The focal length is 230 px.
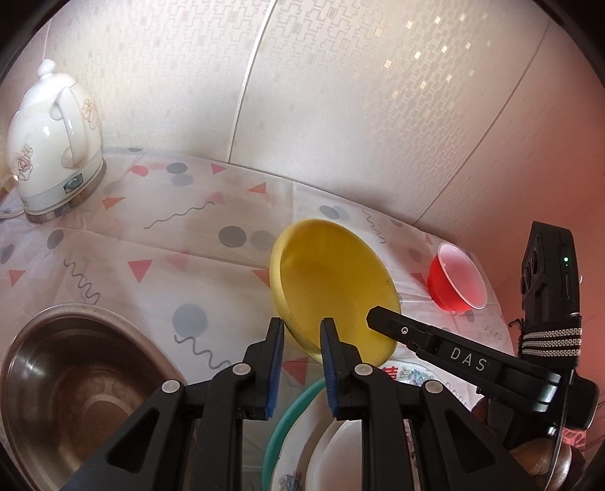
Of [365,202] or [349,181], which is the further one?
[365,202]

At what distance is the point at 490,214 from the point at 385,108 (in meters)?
0.40

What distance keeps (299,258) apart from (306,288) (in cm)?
2.5

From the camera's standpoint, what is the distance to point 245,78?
0.725 ft

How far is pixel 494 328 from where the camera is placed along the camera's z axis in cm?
31.4

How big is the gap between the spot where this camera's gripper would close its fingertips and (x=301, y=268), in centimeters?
6.4

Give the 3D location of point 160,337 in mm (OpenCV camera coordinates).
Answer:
(-115, 60, 157)

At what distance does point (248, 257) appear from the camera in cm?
23.3

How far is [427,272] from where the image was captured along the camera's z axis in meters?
0.33

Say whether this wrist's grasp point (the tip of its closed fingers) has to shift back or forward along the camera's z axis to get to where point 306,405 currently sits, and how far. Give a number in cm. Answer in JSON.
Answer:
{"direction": "forward", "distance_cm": 2.0}

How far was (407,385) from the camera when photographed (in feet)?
0.23

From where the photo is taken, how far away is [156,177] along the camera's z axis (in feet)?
0.82

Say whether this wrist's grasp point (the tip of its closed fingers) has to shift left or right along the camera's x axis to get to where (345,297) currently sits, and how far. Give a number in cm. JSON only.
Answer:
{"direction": "right", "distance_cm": 3.8}

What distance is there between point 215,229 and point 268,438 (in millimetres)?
210

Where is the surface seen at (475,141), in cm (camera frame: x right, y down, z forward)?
(31.2, -22.0, 28.5)

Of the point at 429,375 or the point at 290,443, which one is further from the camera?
the point at 429,375

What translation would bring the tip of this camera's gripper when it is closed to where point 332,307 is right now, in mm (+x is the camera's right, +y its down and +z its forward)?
(25, 0, 52)

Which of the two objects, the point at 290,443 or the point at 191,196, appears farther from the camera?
the point at 191,196

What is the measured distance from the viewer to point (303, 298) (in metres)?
0.17

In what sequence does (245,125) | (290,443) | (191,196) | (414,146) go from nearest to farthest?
(290,443)
(191,196)
(245,125)
(414,146)

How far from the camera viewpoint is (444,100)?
0.23 metres

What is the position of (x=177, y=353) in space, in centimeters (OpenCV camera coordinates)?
(-9.8, 7.1, 15.6)

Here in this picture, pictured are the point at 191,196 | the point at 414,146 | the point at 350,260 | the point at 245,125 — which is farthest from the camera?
the point at 414,146

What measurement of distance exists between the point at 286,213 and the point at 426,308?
228 mm

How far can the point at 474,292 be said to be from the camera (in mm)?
290

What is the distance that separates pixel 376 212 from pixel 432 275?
0.15 metres

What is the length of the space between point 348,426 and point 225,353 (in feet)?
0.38
